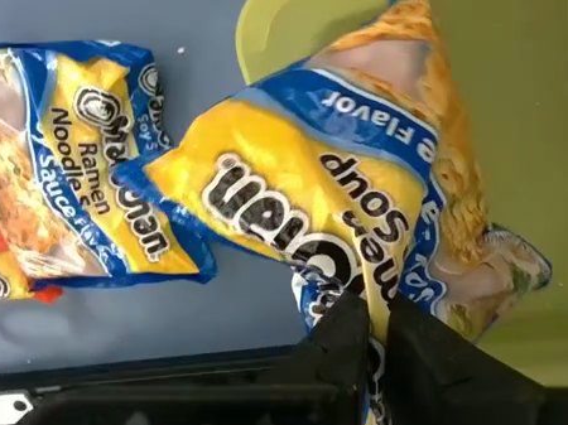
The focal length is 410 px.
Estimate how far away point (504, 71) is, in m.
0.182
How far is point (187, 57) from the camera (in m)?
0.200
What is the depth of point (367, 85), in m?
0.107
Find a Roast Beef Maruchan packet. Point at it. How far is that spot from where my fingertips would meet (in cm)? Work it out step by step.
Where the fingertips would meet: at (372, 302), depth ~ 11.0 cm
Roast Beef Maruchan packet: at (51, 105), depth ~ 18.7 cm
Ahead = object depth - fingertip depth = 18.7 - 11.0 = 7.7 cm
Right of the fingertips ~ -14.1 cm
Down from the fingertips ~ -7.7 cm
Total distance = sqrt(ahead**2 + right**2 + down**2) = sqrt(7.7**2 + (-14.1)**2 + (-7.7)**2) = 17.8 cm
